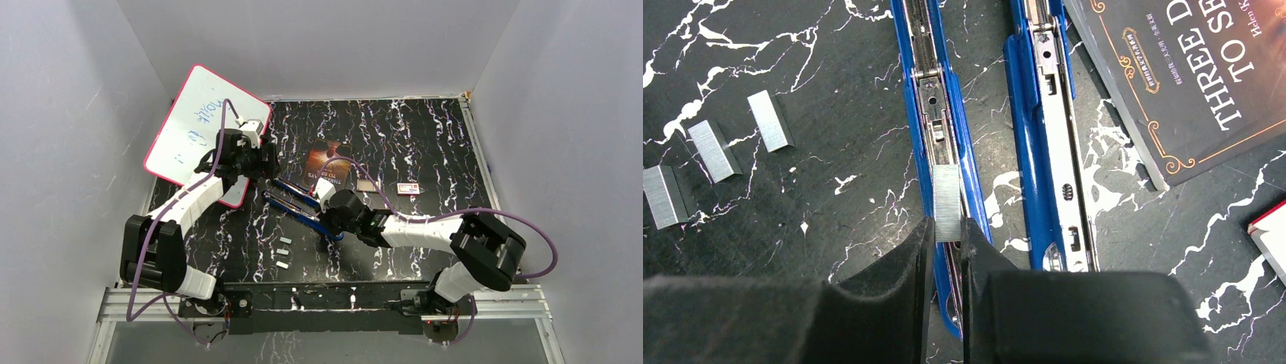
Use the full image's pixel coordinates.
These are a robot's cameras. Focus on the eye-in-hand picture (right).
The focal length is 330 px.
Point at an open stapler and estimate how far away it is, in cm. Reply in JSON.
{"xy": [935, 114], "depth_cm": 16.6}
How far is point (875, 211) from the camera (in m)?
0.191
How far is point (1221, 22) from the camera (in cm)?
18.2
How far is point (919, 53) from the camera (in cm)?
16.8
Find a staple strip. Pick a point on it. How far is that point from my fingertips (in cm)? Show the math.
Where the fingertips would meet: pixel (947, 224), depth ≈ 14.9 cm
Staple strip: pixel (946, 203), depth ≈ 15.2 cm
Ahead = object depth − fingertip depth = 15.2 − 14.9 = 0.3 cm
Right of the fingertips ≈ -0.1 cm
Down from the fingertips ≈ -0.9 cm
Total distance = √(ahead² + right² + down²) = √(0.3² + (-0.1)² + (-0.9)²) = 1.0 cm
